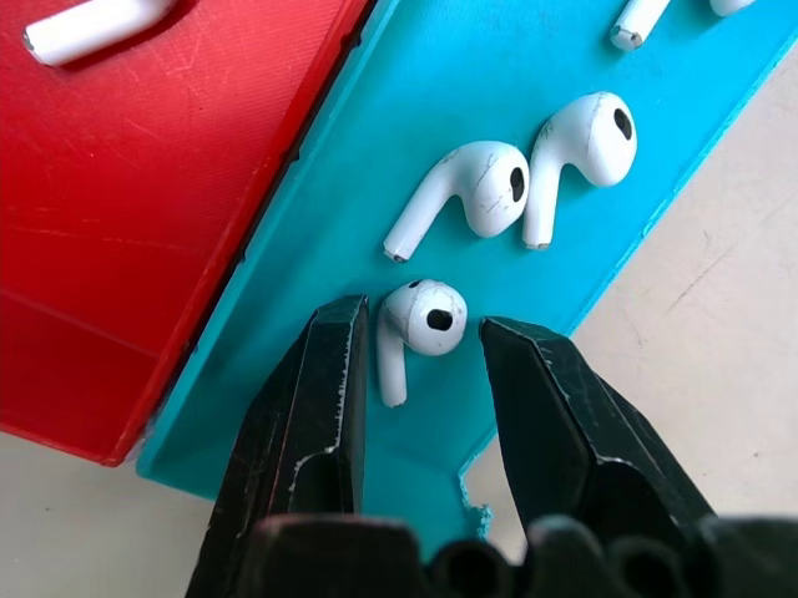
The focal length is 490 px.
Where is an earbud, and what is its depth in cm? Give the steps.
Location: (422, 317)
Opposite edges: (380, 310), (430, 356)
Apparent size = sqrt((430 - 380)^2 + (356 - 310)^2) = 68 px
Actual size: about 1.3 cm
Distance from the camera = focal length * actual size / apparent size = 490 * 1.3 / 68 = 9.4 cm
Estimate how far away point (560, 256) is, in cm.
10.4
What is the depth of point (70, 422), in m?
0.079
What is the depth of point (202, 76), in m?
0.084
